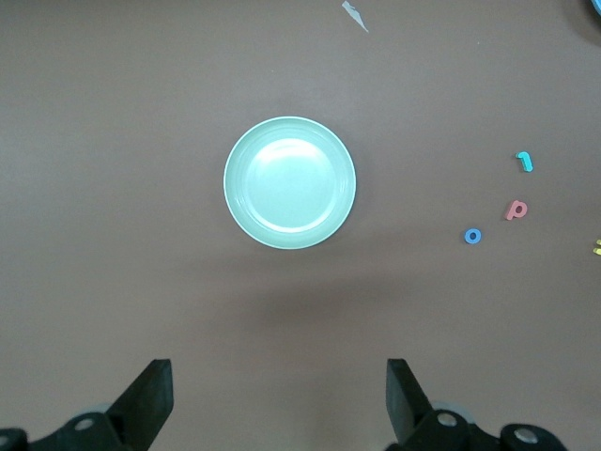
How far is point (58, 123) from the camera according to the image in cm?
56.0

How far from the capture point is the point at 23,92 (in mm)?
554

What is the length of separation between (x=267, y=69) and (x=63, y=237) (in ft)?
1.392

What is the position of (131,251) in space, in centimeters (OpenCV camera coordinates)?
(-27.9, 3.5, 59.1)

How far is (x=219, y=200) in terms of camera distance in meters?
0.574

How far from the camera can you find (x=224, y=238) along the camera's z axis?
58.4 cm

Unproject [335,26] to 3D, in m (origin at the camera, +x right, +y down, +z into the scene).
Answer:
(0.047, -0.296, 0.529)

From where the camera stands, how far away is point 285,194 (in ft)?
1.849

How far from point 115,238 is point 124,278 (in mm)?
69

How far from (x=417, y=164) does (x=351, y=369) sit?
0.354m

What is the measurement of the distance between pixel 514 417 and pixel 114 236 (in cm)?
74.2

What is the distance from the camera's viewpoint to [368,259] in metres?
0.584

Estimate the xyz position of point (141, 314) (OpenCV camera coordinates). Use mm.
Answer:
(-272, 142, 608)

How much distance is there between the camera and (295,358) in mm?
615

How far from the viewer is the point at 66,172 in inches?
22.52

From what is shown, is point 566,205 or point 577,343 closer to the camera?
point 566,205

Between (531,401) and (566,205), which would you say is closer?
(566,205)

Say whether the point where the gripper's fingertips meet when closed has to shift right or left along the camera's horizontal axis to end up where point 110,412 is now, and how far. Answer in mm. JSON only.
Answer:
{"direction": "left", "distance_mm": 51}

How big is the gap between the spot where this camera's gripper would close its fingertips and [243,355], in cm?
48.5

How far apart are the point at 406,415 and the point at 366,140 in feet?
1.575

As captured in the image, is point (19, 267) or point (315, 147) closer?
point (315, 147)

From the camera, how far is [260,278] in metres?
0.593

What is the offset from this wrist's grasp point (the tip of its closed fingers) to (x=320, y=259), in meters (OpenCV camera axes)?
(0.038, -0.014, 0.421)

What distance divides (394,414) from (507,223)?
0.529 m

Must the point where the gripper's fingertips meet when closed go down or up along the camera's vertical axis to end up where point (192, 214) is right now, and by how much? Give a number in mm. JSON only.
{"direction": "up", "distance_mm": 86}
